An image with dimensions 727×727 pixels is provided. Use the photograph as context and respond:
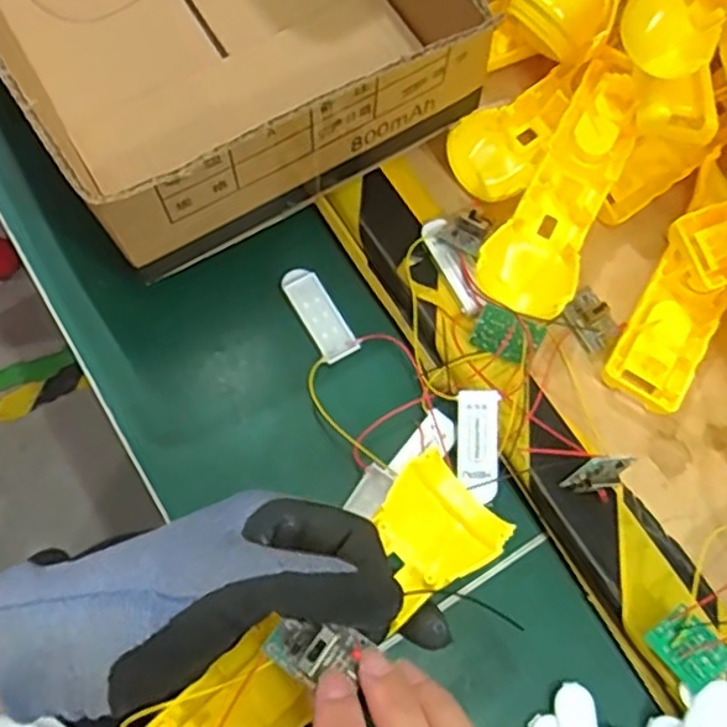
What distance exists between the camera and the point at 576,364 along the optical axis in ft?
1.319

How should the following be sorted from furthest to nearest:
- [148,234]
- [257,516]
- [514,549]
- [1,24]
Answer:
[1,24]
[514,549]
[148,234]
[257,516]

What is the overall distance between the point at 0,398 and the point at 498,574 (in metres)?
0.968

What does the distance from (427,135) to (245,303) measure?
13.8 cm

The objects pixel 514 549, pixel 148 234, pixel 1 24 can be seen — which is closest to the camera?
pixel 148 234

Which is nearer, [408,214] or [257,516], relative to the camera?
[257,516]

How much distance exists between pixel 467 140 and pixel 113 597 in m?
0.308

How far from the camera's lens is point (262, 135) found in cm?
32.1

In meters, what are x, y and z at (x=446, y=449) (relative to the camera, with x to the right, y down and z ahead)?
(0.044, 0.045, 0.385)

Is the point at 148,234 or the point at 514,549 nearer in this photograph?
the point at 148,234

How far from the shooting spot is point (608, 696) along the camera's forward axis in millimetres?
358

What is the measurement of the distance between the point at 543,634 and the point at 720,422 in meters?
0.153

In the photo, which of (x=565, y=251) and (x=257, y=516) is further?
(x=565, y=251)

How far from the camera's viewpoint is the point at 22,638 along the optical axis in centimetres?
24.8

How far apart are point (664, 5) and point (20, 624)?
40.5 cm

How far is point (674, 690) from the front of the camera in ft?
1.157

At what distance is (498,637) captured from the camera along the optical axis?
0.365 metres

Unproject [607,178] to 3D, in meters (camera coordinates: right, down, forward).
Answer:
(0.135, -0.102, 0.406)

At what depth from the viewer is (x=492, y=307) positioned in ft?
1.266

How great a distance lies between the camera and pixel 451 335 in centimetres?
39.9

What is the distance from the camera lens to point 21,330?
1163 millimetres

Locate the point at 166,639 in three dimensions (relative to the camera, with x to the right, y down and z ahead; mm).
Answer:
(-66, 92, 245)

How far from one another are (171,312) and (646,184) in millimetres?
286
